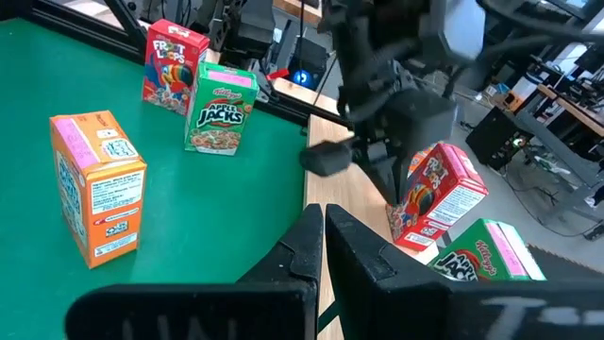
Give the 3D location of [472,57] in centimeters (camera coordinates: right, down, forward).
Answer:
(13.0, -8.3, 22.9)

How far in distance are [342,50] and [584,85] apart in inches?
147.91

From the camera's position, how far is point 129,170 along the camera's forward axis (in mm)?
228

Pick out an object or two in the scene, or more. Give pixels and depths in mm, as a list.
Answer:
- red box (436, 197): 352 mm

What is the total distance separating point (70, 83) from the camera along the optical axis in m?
0.448

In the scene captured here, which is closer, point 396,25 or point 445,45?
point 445,45

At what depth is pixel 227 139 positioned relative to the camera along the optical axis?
44.1 centimetres

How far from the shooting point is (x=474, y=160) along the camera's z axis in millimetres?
3023

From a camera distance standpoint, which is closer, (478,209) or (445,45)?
(445,45)

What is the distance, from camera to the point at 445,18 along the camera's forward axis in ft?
0.692

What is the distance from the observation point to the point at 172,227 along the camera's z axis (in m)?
0.340

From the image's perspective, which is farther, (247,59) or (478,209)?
(478,209)

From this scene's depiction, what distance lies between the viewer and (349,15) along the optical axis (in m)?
0.279

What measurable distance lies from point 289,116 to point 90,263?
419 millimetres

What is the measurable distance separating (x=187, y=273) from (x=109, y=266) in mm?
70

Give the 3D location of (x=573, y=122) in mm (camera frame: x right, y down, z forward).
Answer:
(2473, -418, 2752)

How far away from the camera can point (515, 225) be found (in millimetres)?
2341

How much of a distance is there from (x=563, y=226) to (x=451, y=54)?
3298mm
